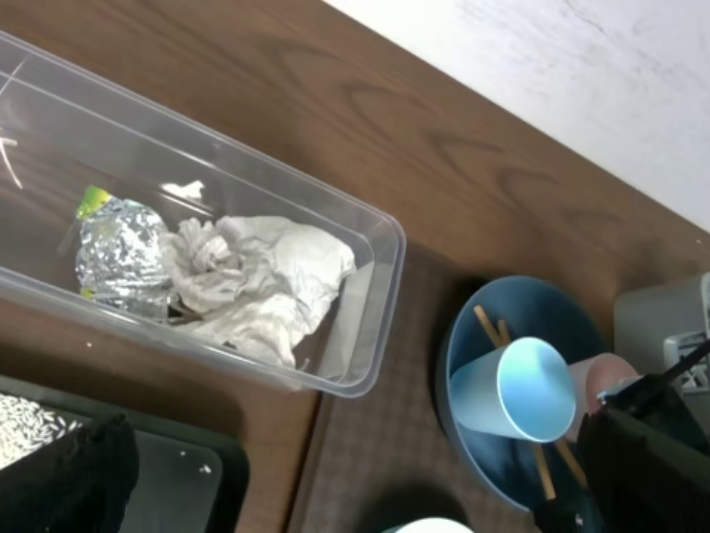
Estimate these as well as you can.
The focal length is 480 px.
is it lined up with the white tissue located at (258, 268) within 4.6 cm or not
No.

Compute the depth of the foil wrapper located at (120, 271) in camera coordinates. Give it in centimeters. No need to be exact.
32 cm.

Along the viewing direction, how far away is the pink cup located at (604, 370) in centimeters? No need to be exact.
39 cm.

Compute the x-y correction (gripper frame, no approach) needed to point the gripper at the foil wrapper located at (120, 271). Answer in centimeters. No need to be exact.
Left by 16 cm, down by 7 cm.

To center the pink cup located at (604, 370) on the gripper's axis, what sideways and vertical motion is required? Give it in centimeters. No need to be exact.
Right by 20 cm, down by 18 cm.

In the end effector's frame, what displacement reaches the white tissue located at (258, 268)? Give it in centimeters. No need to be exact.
Left by 7 cm, down by 9 cm, forward by 25 cm.

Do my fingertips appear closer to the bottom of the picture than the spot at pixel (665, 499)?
No.

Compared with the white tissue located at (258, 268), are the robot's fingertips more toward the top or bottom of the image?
Bottom.

